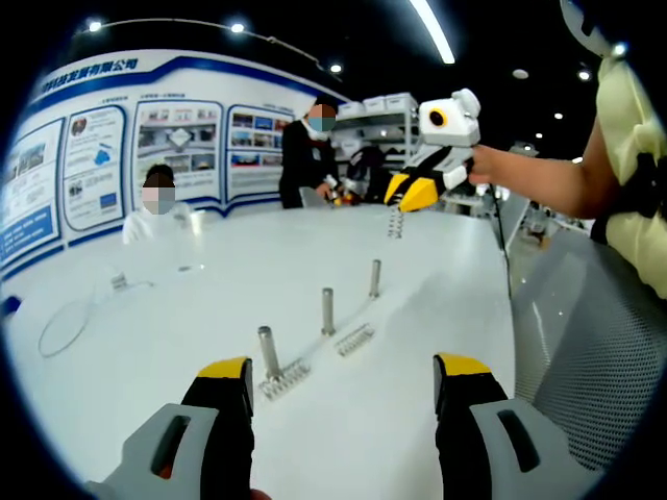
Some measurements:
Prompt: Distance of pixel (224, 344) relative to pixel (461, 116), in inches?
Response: 15.4

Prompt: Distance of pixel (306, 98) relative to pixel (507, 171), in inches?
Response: 120.6

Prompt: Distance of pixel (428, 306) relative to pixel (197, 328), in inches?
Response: 12.9

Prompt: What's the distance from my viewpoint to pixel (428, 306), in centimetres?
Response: 30.5

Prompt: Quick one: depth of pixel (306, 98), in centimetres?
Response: 244.3

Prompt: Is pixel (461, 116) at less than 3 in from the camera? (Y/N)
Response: N.

